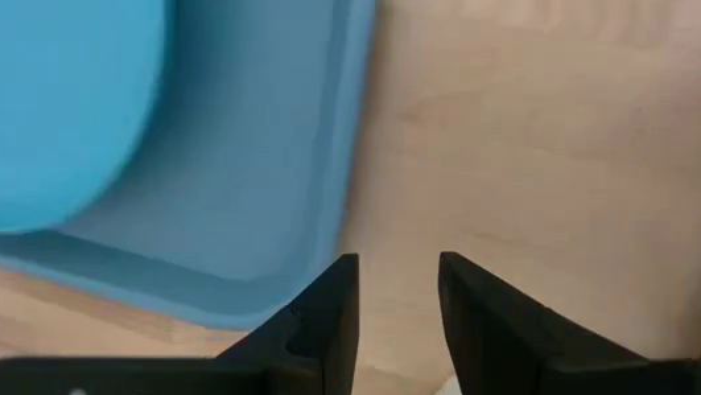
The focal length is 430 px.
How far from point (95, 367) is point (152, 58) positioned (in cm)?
20.3

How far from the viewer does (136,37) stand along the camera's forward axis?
20.5 centimetres

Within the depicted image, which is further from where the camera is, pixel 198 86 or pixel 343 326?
pixel 198 86

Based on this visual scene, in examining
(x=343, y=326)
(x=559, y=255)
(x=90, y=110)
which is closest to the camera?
(x=343, y=326)

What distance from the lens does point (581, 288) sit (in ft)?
0.663

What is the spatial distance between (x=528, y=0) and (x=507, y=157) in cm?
6.5

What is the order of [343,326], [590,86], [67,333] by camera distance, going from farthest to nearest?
[67,333] → [590,86] → [343,326]

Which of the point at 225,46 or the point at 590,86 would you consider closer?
the point at 590,86

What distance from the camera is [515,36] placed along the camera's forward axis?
175 millimetres

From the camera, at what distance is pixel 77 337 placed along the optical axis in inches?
11.49

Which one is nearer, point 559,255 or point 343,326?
point 343,326

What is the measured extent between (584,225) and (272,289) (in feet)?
0.517

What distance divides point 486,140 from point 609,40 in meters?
0.061

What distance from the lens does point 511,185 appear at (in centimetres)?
19.4

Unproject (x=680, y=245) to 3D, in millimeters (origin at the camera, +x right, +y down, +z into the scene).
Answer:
(146, 21, 186)

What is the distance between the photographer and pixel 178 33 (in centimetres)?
20.8

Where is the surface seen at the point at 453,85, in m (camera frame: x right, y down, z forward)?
(0.045, -0.049, 0.186)

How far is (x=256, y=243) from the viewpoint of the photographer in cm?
23.1

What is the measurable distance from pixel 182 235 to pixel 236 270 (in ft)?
0.122

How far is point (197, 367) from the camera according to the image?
0.035 metres

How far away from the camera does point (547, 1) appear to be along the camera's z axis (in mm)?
169

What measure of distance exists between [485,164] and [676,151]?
7.7 cm

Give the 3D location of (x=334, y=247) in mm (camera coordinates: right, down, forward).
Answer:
(-8, 26, 221)
